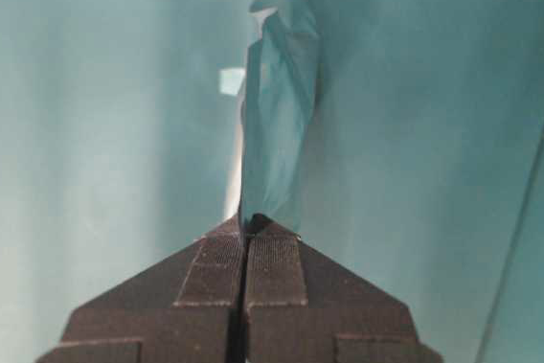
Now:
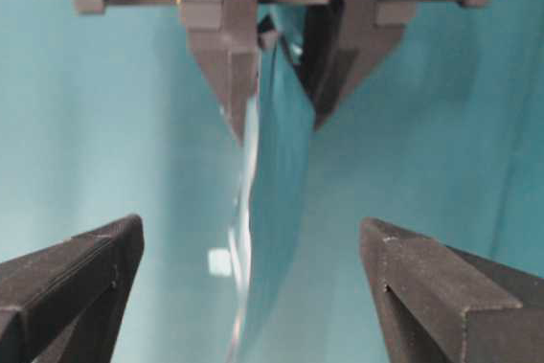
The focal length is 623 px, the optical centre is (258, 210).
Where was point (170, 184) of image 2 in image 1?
[166, 169]
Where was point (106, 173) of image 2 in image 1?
[95, 158]
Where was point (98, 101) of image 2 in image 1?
[81, 79]
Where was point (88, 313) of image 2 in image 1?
on the gripper
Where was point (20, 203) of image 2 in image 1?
[2, 189]
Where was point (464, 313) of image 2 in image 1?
on the gripper
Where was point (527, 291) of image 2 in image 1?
on the gripper
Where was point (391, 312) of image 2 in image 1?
on the gripper
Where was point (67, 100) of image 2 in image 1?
[47, 78]
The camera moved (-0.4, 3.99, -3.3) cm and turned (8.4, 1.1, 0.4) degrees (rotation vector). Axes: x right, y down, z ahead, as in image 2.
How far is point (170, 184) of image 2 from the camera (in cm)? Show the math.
Match in image 1: (166, 169)
Lens distortion: small
Corrected for the turn = (166, 169) rotated by (-8.4, -1.1, -0.4) degrees = (154, 261)
Parallax in y = 261 − 184 = 77 px
Pixels from centre = 261 − 210 = 51 px
Depth = (focal length × move down − pixels from centre × move ahead) / parallax = (623 × 3.99 − 51 × (-3.3)) / 77 = (2485.77 − (-168.3)) / 77 = 2654.07 / 77 = 34.5 cm
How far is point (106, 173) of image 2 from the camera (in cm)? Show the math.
Match in image 1: (95, 158)
Lens distortion: small
Corrected for the turn = (95, 158) rotated by (-8.4, -1.1, -0.4) degrees = (82, 251)
Parallax in y = 251 − 173 = 78 px
Pixels from centre = 251 − 210 = 41 px
Depth = (focal length × move down − pixels from centre × move ahead) / parallax = (623 × 3.99 − 41 × (-3.3)) / 78 = (2485.77 − (-135.3)) / 78 = 2621.07 / 78 = 33.6 cm
